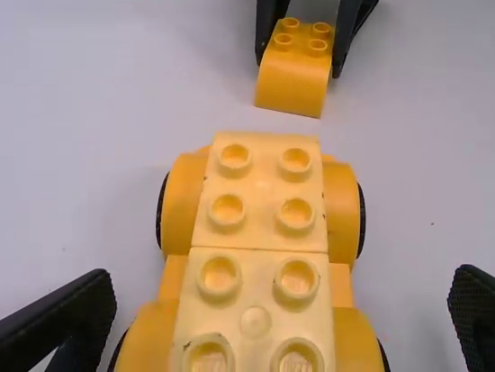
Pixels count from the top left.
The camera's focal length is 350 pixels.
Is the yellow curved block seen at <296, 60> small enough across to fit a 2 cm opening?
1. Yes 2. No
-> 2
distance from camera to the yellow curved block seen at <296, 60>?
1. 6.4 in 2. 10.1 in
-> 1
